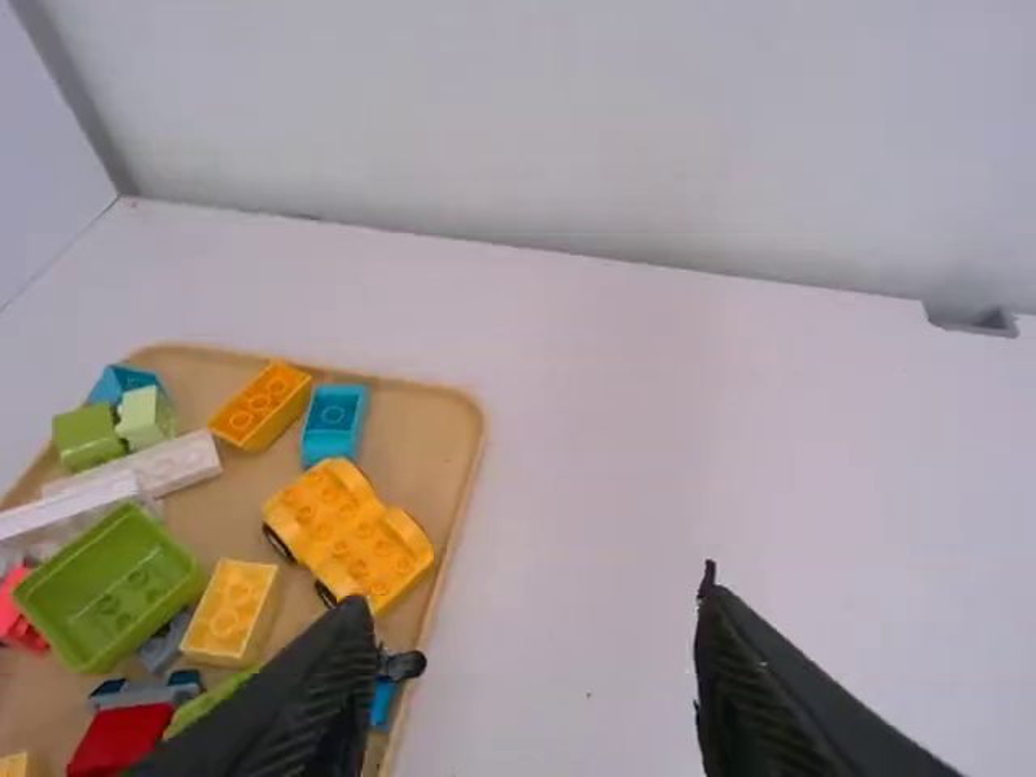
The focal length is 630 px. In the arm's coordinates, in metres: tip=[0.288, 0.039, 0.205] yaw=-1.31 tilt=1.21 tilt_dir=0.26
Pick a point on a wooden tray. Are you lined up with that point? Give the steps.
Wooden tray: pixel (439, 445)
Spot straight below the gripper: below the image
Offset right in the image ≈ -0.059 m
Offset up in the image ≈ 0.217 m
Image right, in the arm's axes = (cos(yaw), sin(yaw)) = (cos(-1.31), sin(-1.31)) = (0.258, -0.966)
Image up, in the arm's axes = (-sin(yaw), cos(yaw)) = (0.966, 0.258)
Move = offset right × image right + offset up × image up = -0.059 × (0.258, -0.966) + 0.217 × (0.966, 0.258) = (0.194, 0.113) m
Goal = tip + move = (0.288, 0.039) + (0.194, 0.113) = (0.482, 0.152) m
Length of the move = √(0.194² + 0.113²) = 0.225 m
Lined up (within 0.02 m)? 0.225 ≥ 0.02, so no
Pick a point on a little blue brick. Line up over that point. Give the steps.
Little blue brick: pixel (334, 421)
Spot straight below the gripper: below the image
Offset right in the image ≈ -0.123 m
Offset up in the image ≈ 0.218 m
Image right, in the arm's axes = (cos(yaw), sin(yaw)) = (cos(-1.31), sin(-1.31)) = (0.258, -0.966)
Image up, in the arm's axes = (-sin(yaw), cos(yaw)) = (0.966, 0.258)
Move = offset right × image right + offset up × image up = -0.123 × (0.258, -0.966) + 0.218 × (0.966, 0.258) = (0.179, 0.175) m
Goal = tip + move = (0.288, 0.039) + (0.179, 0.175) = (0.467, 0.214) m
Length of the move = √(0.179² + 0.175²) = 0.250 m
Already lined up (within 0.02 m)? 0.250 ≥ 0.02, so no
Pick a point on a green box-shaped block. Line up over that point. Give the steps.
Green box-shaped block: pixel (109, 590)
Spot straight below the gripper: below the image
Offset right in the image ≈ -0.218 m
Offset up in the image ≈ 0.107 m
Image right, in the arm's axes = (cos(yaw), sin(yaw)) = (cos(-1.31), sin(-1.31)) = (0.258, -0.966)
Image up, in the arm's axes = (-sin(yaw), cos(yaw)) = (0.966, 0.258)
Move = offset right × image right + offset up × image up = -0.218 × (0.258, -0.966) + 0.107 × (0.966, 0.258) = (0.047, 0.238) m
Goal = tip + move = (0.288, 0.039) + (0.047, 0.238) = (0.335, 0.277) m
Length of the move = √(0.047² + 0.238²) = 0.243 m
Already lined up (within 0.02 m)? 0.243 ≥ 0.02, so no
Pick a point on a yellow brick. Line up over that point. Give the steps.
Yellow brick: pixel (230, 614)
Spot straight below the gripper: below the image
Offset right in the image ≈ -0.151 m
Offset up in the image ≈ 0.095 m
Image right, in the arm's axes = (cos(yaw), sin(yaw)) = (cos(-1.31), sin(-1.31)) = (0.258, -0.966)
Image up, in the arm's axes = (-sin(yaw), cos(yaw)) = (0.966, 0.258)
Move = offset right × image right + offset up × image up = -0.151 × (0.258, -0.966) + 0.095 × (0.966, 0.258) = (0.053, 0.170) m
Goal = tip + move = (0.288, 0.039) + (0.053, 0.170) = (0.341, 0.209) m
Length of the move = √(0.053² + 0.170²) = 0.178 m
Already lined up (within 0.02 m)? 0.178 ≥ 0.02, so no
